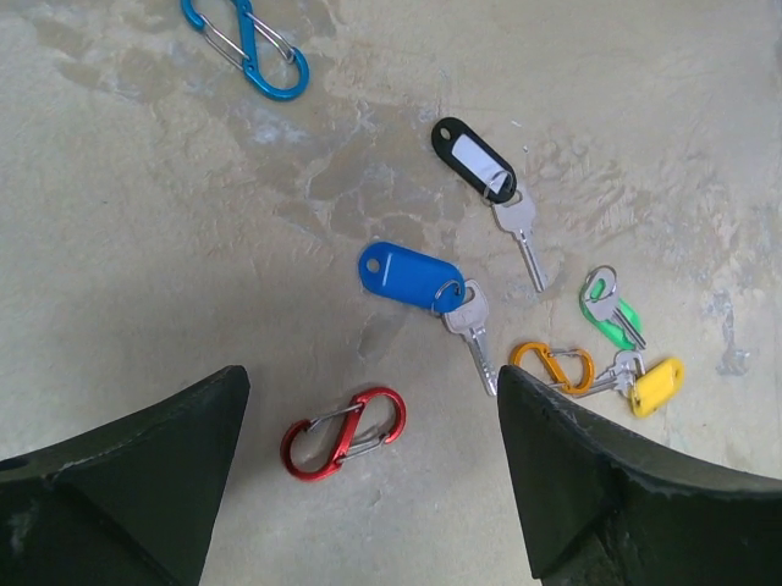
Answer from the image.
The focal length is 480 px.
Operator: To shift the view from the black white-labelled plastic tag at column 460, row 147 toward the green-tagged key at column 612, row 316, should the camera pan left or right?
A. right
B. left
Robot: A. right
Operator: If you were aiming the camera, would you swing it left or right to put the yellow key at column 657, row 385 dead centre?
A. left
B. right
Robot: B. right
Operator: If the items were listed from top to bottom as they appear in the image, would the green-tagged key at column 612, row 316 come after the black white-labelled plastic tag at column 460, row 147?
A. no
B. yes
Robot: B. yes
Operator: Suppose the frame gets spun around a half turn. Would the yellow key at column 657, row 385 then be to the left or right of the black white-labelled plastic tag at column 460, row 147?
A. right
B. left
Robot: B. left
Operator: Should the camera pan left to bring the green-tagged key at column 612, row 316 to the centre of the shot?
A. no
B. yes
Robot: A. no
